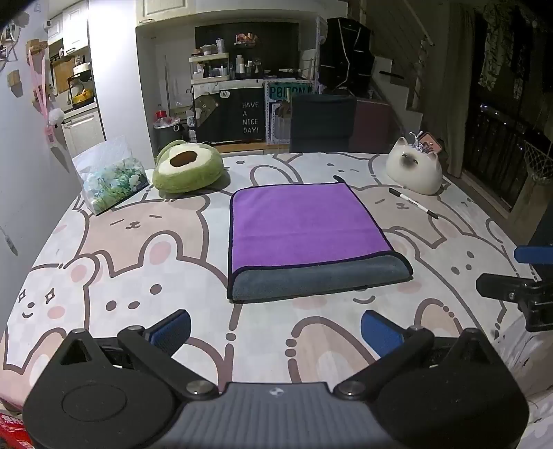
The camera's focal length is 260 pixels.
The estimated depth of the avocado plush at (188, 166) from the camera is 52.7cm.
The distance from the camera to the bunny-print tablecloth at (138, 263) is 41.4cm.
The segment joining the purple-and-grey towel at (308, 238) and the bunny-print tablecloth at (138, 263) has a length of 30.6cm.
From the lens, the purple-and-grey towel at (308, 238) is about 45.6cm away.
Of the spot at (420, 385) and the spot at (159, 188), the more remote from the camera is the spot at (159, 188).
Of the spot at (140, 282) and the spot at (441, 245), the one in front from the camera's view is the spot at (140, 282).
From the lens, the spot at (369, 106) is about 172.5cm away.
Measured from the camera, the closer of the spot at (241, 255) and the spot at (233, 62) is the spot at (241, 255).
